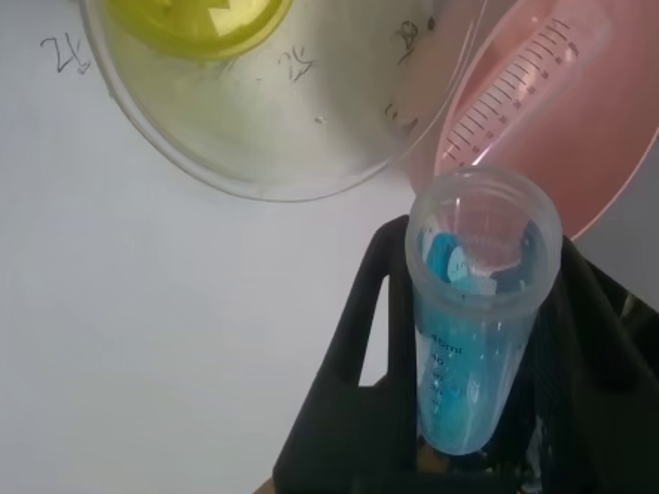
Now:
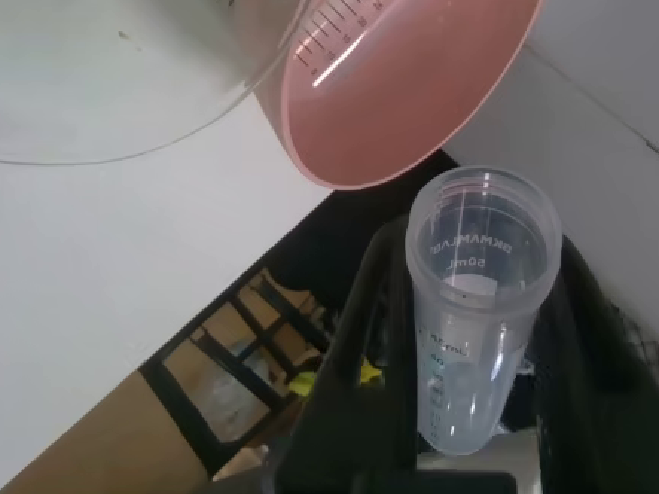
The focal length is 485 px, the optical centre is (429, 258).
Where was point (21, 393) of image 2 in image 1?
[202, 460]
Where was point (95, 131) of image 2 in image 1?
[286, 221]
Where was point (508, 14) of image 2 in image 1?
[642, 98]
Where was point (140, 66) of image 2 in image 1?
[324, 166]
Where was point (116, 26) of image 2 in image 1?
[310, 135]
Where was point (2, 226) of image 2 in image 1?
[212, 299]
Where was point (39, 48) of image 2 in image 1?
[257, 154]
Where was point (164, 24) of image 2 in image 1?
[344, 132]
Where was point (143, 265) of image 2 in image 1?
[309, 345]
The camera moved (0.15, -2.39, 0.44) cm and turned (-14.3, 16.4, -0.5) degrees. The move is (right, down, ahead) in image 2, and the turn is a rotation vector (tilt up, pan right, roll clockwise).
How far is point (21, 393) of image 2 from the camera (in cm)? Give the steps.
In image 1: (202, 460)
Lens distortion: small
With the camera's turn undone = (202, 460) rotated by (14.3, -16.4, 0.5) degrees = (26, 350)
Shift in y = 350 - 393 = -43 px
Pixels from centre = 350 - 258 = 92 px
Depth = (focal length × move down - pixels from centre × move ahead) / shift = (485 × (-2.39) - 92 × 0.44) / (-43) = (-1159.15 - 40.48) / (-43) = -1199.63 / (-43) = 27.9 cm
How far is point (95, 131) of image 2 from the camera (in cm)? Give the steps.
In image 1: (286, 221)
Lens distortion: small
With the camera's turn undone = (286, 221) rotated by (14.3, -16.4, 0.5) degrees = (102, 76)
Shift in y = 76 - 131 = -55 px
Pixels from centre = 76 - 258 = -182 px
Depth = (focal length × move down - pixels from centre × move ahead) / shift = (485 × (-2.39) - (-182) × 0.44) / (-55) = (-1159.15 - (-80.08)) / (-55) = -1079.07 / (-55) = 19.6 cm
